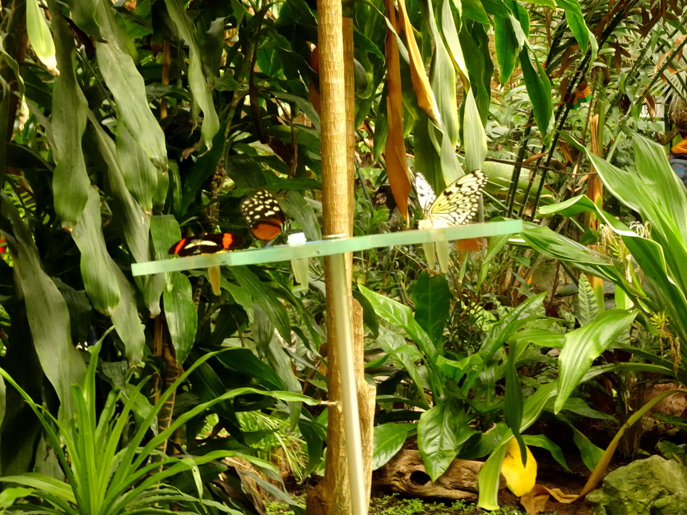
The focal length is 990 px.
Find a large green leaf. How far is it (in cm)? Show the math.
Pixel: (175, 289)
Opposite edges: (162, 215), (188, 355)
Span in pixels = √((188 - 162)² + (355 - 215)²) = 142 px
True span ≈ 18.5 cm
Distance = focal length · true span / span in pixels = 990 · 18.5 / 142 = 129.0 cm
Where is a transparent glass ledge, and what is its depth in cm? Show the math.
Pixel: (329, 247)
Opposite edges: (131, 269), (521, 225)
Span in pixels = √((521 - 131)² + (269 - 225)²) = 392 px
True span ≈ 34.4 cm
Distance = focal length · true span / span in pixels = 990 · 34.4 / 392 = 86.9 cm
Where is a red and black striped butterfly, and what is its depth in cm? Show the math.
Pixel: (204, 245)
Opposite edges: (167, 251), (240, 239)
Span in pixels = √((240 - 167)² + (251 - 239)²) = 74 px
True span ≈ 7.1 cm
Distance = focal length · true span / span in pixels = 990 · 7.1 / 74 = 95.0 cm
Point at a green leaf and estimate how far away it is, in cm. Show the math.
Pixel: (122, 196)
Opposite edges: (90, 112), (144, 261)
Span in pixels = √((144 - 90)² + (261 - 112)²) = 158 px
True span ≈ 19.7 cm
Distance = focal length · true span / span in pixels = 990 · 19.7 / 158 = 123.4 cm
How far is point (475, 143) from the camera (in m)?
1.255
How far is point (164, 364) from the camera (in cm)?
144.1
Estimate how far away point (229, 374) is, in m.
1.516
